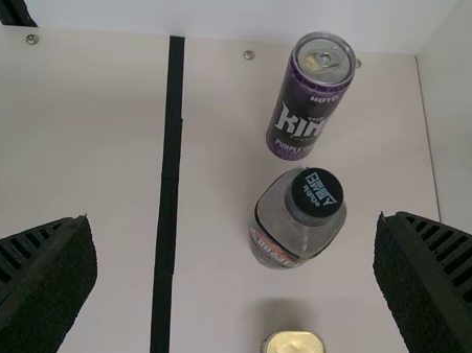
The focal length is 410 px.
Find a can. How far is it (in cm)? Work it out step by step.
Location: (322, 62)
Opposite edges: (281, 87), (337, 106)
Span in pixels = sqrt((337 - 281)^2 + (106 - 87)^2) = 59 px
Physical span ≈ 5.2 cm
Depth = focal length * physical span / span in pixels = 410 * 5.2 / 59 = 36.1 cm
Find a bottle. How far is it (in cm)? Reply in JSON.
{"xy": [301, 211], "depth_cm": 28.5}
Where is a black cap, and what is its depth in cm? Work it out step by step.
Location: (316, 187)
Opposite edges: (291, 193), (342, 193)
Span in pixels = 342 - 291 = 51 px
Physical span ≈ 3.7 cm
Depth = focal length * physical span / span in pixels = 410 * 3.7 / 51 = 29.7 cm
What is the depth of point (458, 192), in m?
0.453
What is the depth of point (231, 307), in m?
0.417
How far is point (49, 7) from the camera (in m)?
0.457
